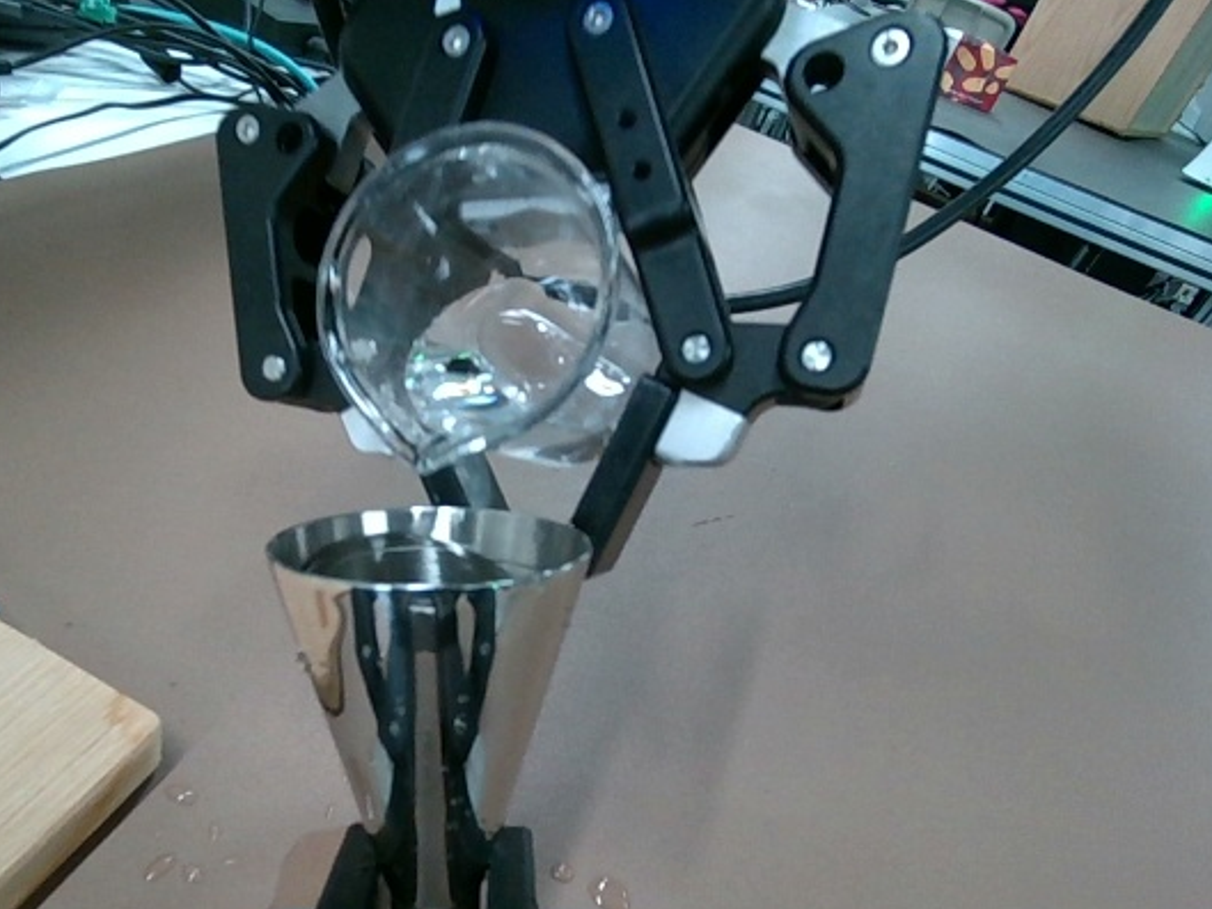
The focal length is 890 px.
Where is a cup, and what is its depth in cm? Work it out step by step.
Location: (475, 328)
Edges: (468, 124), (492, 449)
Size in pixels = √((492 - 468)² + (449 - 124)²) = 326 px
Physical size ≈ 5.6 cm
Distance = focal length · physical size / size in pixels = 890 · 5.6 / 326 = 15.3 cm
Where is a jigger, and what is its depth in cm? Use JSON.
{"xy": [422, 672], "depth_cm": 11.3}
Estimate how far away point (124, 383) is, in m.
0.35
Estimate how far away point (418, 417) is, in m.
0.17
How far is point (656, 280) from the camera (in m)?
0.17
